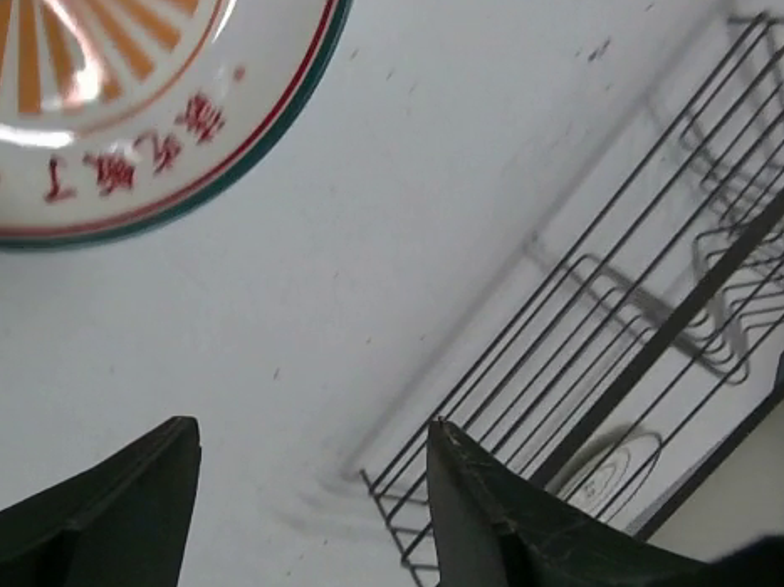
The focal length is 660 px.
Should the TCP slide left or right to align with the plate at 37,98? Left.
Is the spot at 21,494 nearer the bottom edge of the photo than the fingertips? Yes.
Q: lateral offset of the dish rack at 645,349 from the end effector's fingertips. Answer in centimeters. 15.8cm right.
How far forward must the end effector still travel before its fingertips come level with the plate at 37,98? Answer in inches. About 4.8in.
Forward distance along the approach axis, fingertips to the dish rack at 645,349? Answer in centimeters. About 12.8cm.
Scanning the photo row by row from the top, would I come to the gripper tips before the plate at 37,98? No.
